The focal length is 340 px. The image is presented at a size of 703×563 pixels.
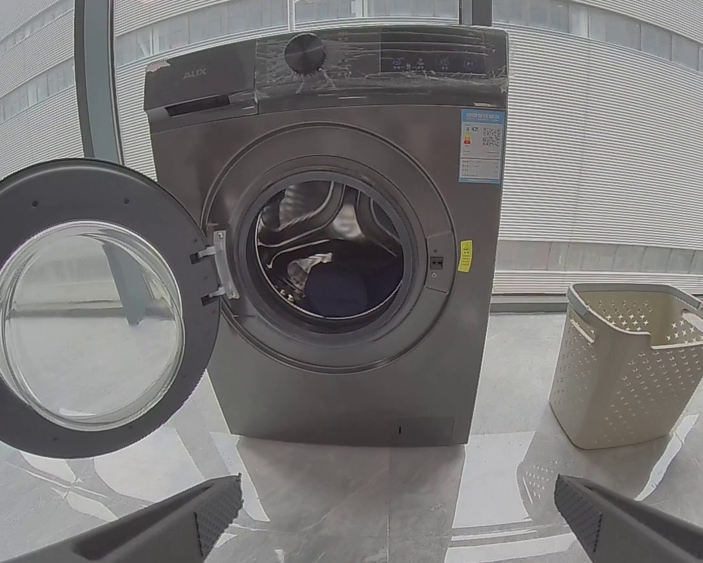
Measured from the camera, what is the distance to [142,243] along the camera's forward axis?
18.36 inches

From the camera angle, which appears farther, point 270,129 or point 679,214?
point 679,214

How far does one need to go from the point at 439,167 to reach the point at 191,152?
0.403m

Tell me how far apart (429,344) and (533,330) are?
794mm

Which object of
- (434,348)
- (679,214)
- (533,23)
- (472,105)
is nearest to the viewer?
(472,105)

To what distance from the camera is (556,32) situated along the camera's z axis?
0.913m

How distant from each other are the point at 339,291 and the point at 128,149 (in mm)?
1262

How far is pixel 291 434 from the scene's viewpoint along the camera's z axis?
29.77 inches

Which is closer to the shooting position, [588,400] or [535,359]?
[588,400]

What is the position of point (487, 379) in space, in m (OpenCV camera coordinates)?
(0.407, 0.293, 0.936)

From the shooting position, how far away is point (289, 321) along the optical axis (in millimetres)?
650

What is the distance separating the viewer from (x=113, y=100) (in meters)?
1.203

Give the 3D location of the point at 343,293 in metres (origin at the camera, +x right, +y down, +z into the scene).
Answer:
(-0.018, 0.025, 0.707)

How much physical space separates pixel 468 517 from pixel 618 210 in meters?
1.329

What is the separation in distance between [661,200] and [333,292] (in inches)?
58.30

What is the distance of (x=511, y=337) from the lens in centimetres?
113.4

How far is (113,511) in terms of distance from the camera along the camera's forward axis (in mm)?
581

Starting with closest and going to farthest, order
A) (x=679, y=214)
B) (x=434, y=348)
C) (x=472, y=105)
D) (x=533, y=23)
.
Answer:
(x=472, y=105) → (x=434, y=348) → (x=533, y=23) → (x=679, y=214)

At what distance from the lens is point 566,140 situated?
3.522ft

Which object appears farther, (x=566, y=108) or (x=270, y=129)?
(x=566, y=108)

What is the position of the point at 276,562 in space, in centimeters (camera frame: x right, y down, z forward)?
(-15.2, 51.0, 49.8)

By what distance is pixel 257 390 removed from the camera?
713 mm

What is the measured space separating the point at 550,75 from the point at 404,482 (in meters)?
1.365
